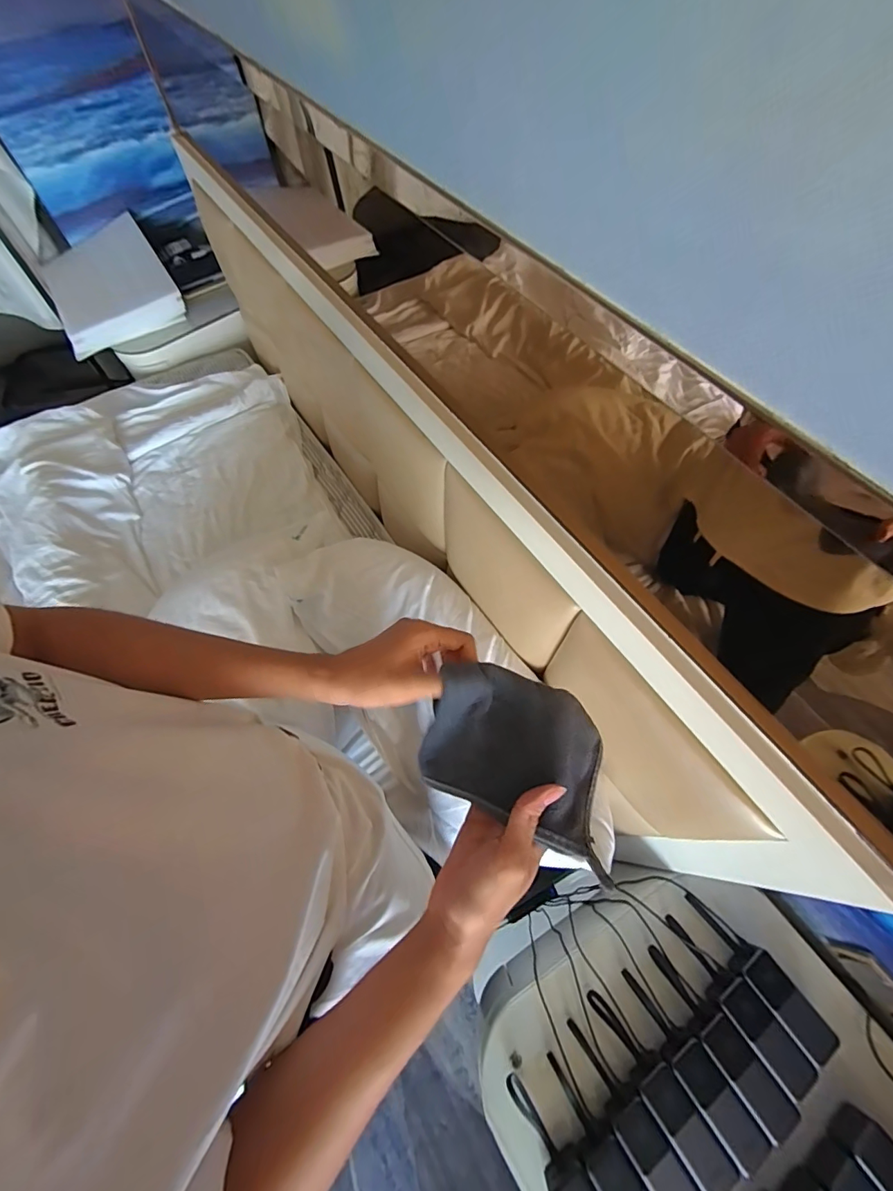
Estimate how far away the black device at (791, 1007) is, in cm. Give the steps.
Edge pixels: (752, 956), (833, 1055)
Actual span ≈ 19.4 cm
Span in the image = √((833 − 752)² + (1055 − 956)²) = 128 px
Focal length ≈ 440 px
Distance from the camera = focal length × actual span / span in the image = 440 × 19.4 / 128 = 66.7 cm
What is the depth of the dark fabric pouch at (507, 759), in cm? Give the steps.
Edge pixels: (422, 775), (612, 884)
Actual span ≈ 16.4 cm
Span in the image = √((612 − 422)² + (884 − 775)²) = 219 px
Distance from the camera = focal length × actual span / span in the image = 440 × 16.4 / 219 = 32.9 cm
